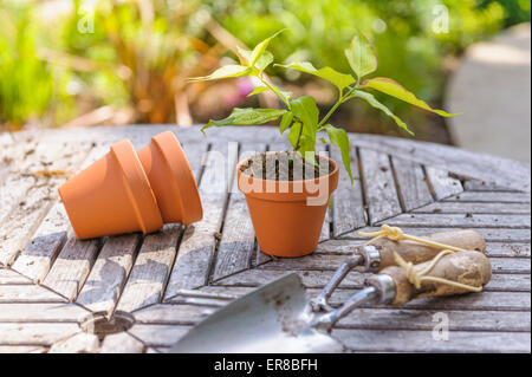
How long is the young green seedling at <305, 104> physically? Report lengths in cm.

roughly 20.9 centimetres

Give your best guess for how wide the empty terracotta pot at <111, 196> is. Report lengths in cm.

roughly 7.5 centimetres

For my lab report, what is the width of the potted seedling at <302, 169>? Report lengths in cm.

roughly 21.5 centimetres

